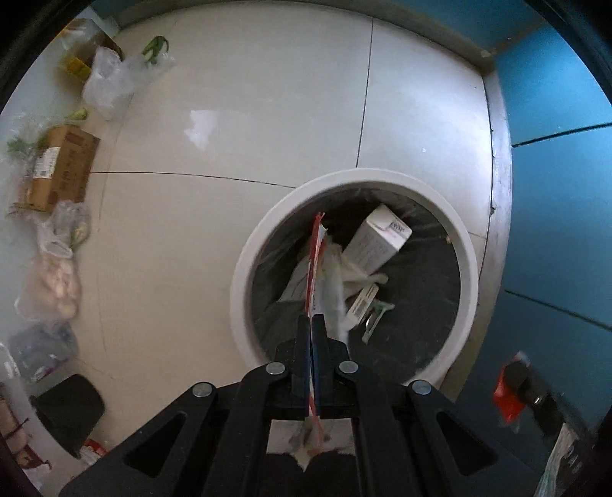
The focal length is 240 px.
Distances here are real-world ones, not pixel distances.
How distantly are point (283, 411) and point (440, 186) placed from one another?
0.540 metres

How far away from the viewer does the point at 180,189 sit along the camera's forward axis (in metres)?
0.410

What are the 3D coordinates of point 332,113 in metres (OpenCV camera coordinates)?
(0.053, -0.298, 0.415)

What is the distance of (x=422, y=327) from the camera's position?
26.1cm

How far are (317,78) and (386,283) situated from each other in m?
0.444

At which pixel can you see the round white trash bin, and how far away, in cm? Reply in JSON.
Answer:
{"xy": [268, 226], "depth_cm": 20.1}

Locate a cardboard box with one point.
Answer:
(57, 168)

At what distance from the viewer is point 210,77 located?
377mm

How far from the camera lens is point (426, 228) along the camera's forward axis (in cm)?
22.9

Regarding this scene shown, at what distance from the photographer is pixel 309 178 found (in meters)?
0.431

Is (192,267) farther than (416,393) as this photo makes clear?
Yes

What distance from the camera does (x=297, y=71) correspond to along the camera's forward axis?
0.393m

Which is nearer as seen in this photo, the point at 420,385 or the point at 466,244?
the point at 420,385

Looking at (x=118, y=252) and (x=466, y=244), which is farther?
(x=118, y=252)

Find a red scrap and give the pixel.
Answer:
(505, 398)

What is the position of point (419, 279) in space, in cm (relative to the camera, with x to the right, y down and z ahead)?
(14.5, 2.7, 27.6)

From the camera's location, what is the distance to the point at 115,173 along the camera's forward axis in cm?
38.5

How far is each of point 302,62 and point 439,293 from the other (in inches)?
20.87

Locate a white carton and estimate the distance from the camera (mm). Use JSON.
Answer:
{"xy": [379, 241], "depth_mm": 245}

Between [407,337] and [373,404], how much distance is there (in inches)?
9.72

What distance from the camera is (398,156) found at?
0.437 metres
